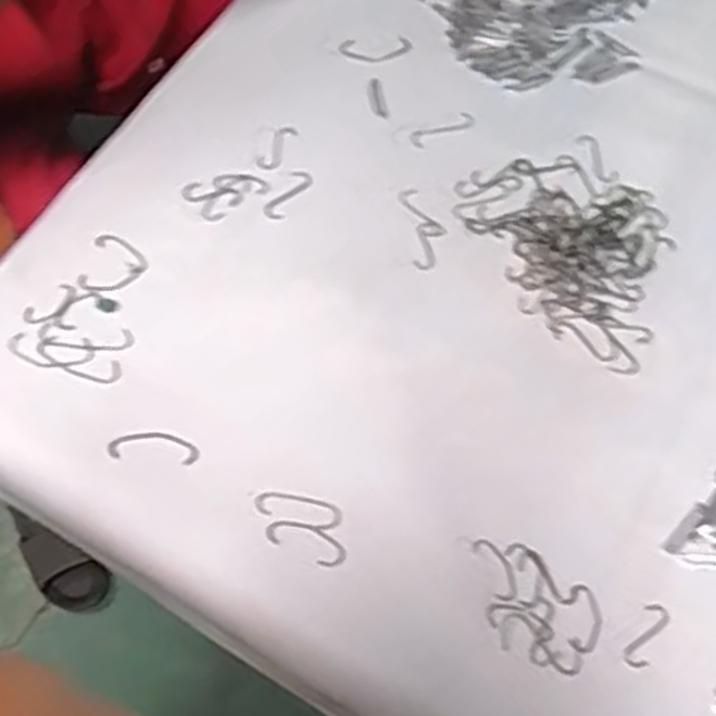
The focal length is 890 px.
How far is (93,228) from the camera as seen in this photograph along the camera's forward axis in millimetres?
554

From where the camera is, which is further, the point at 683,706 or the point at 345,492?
the point at 345,492

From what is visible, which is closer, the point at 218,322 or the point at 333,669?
the point at 333,669

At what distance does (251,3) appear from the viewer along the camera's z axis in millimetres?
647

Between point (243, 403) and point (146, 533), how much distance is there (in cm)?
8.5

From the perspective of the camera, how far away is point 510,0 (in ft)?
2.028

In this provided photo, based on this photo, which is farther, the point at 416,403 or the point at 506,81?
the point at 506,81

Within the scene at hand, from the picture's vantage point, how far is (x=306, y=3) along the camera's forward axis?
63.6 centimetres

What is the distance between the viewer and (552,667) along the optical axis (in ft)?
1.361

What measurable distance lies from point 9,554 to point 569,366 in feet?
3.505

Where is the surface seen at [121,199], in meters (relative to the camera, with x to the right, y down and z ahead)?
(-0.145, -0.097, 0.564)

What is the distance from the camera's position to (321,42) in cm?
61.6

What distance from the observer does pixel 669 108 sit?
0.565 m

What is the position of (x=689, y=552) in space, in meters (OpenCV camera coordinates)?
(0.165, 0.097, 0.434)

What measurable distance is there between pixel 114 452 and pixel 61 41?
40.0 cm

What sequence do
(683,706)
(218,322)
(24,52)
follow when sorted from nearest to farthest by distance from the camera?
(683,706)
(218,322)
(24,52)

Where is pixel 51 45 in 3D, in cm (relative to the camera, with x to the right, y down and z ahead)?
(-23.2, -23.7, 70.5)

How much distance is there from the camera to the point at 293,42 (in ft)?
2.027

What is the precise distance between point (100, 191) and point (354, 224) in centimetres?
16.2

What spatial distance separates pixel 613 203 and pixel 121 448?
1.043ft

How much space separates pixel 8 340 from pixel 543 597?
0.330 m

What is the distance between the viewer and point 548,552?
44.1 cm

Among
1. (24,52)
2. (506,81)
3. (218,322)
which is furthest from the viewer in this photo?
(24,52)
